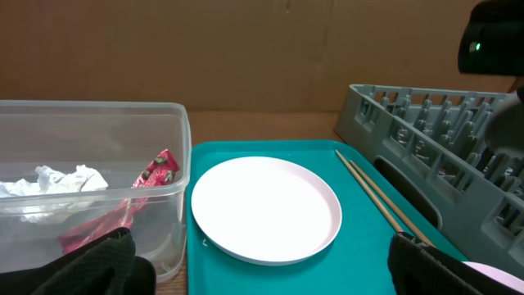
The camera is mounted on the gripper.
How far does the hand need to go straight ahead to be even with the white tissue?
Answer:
171 mm.
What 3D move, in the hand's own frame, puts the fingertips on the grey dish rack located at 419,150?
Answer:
Right: 230 mm / down: 101 mm / forward: 277 mm.
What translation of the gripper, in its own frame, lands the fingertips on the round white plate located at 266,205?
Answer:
Right: 5 mm / down: 147 mm / forward: 208 mm.
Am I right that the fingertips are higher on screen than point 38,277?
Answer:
Yes.
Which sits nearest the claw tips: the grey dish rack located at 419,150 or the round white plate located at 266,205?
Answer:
The round white plate.
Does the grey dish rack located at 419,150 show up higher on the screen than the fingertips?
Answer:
Yes.
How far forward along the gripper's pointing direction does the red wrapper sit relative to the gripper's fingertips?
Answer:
177 mm.
